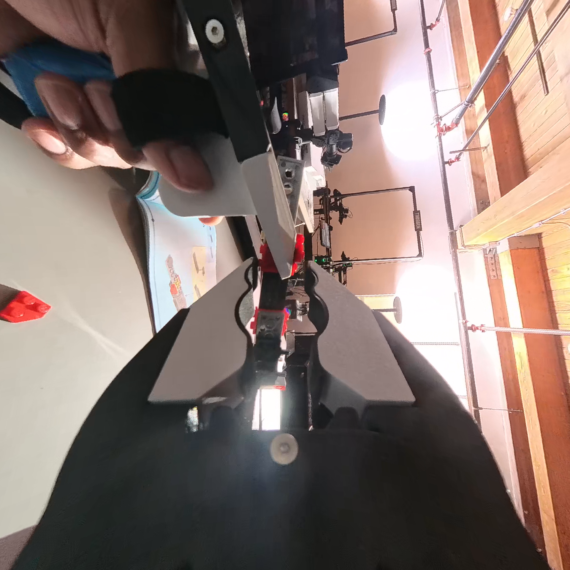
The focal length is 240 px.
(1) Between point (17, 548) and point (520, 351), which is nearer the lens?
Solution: Point (17, 548).
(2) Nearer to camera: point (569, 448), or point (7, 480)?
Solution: Point (7, 480).
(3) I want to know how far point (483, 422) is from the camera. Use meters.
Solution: 3.29 m.
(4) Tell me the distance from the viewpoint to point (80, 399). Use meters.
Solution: 0.16 m.
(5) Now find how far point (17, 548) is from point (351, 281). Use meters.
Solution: 4.05 m.
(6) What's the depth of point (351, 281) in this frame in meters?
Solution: 3.97 m.
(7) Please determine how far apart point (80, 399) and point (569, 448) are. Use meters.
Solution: 4.42 m.
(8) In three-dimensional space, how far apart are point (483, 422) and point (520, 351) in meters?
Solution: 1.15 m.
